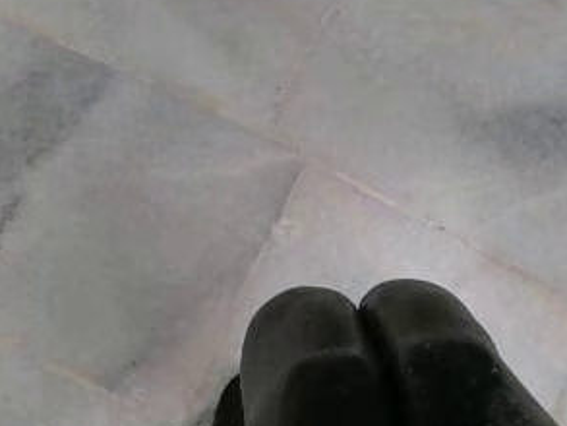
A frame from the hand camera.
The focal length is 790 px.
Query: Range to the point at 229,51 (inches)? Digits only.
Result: 25.2
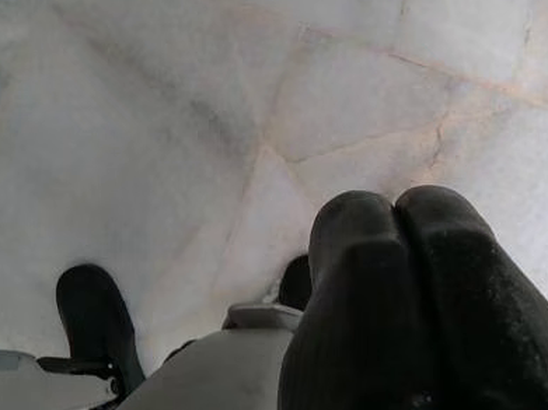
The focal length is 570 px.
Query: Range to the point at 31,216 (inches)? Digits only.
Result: 25.8
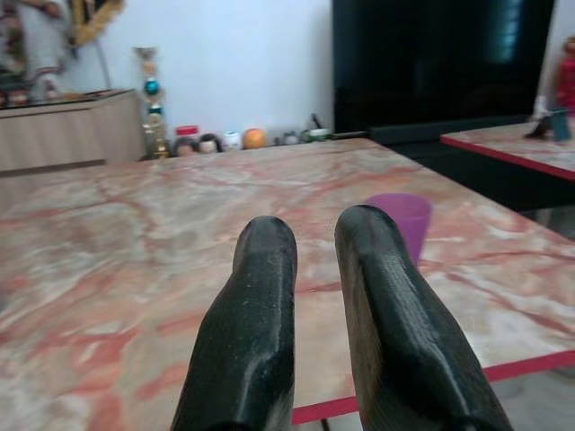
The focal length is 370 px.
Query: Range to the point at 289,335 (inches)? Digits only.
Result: 2.4
